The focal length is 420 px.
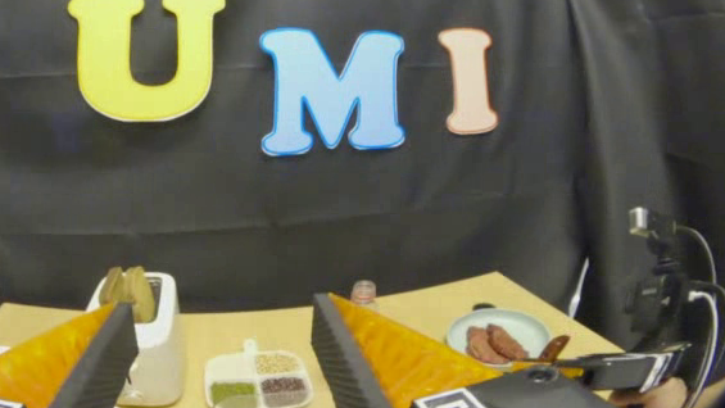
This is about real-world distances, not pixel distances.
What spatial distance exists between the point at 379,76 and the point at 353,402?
3.088 ft

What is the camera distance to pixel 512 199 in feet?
3.672

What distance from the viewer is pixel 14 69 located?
24.09 inches

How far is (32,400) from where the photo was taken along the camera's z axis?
69 mm

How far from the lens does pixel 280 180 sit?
0.958m

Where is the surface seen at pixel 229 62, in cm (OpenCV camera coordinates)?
(-29.0, -36.1, 83.0)

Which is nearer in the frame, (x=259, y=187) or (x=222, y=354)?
(x=222, y=354)

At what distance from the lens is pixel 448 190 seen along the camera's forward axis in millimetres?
1095

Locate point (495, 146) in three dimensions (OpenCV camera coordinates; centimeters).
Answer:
(37.8, -15.8, 109.7)

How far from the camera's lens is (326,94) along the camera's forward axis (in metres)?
0.924

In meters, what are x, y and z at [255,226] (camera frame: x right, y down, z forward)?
(-0.255, 0.064, 0.974)

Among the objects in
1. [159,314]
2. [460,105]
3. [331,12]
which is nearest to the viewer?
[159,314]

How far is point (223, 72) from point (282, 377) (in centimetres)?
73.3

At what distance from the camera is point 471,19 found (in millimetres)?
999

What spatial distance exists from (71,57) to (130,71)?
0.484 feet

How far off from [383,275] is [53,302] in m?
0.873

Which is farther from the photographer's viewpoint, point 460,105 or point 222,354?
point 460,105

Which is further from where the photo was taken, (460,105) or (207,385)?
(460,105)

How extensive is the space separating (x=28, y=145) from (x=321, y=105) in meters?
0.696

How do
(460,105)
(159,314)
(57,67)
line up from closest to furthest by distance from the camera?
(159,314) → (57,67) → (460,105)

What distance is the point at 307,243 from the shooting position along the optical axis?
3.378 ft

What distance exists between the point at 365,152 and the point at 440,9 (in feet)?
1.556

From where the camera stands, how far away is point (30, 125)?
26.15 inches
